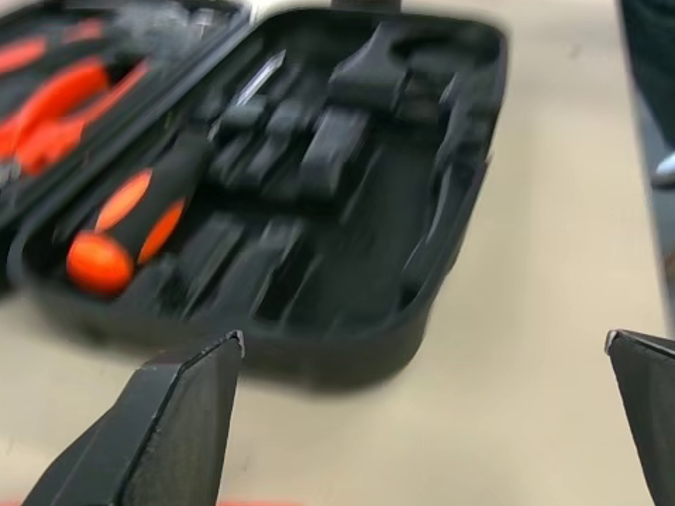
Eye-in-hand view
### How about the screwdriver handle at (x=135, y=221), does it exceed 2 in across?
Nope

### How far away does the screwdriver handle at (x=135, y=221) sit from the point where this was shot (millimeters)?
196 mm

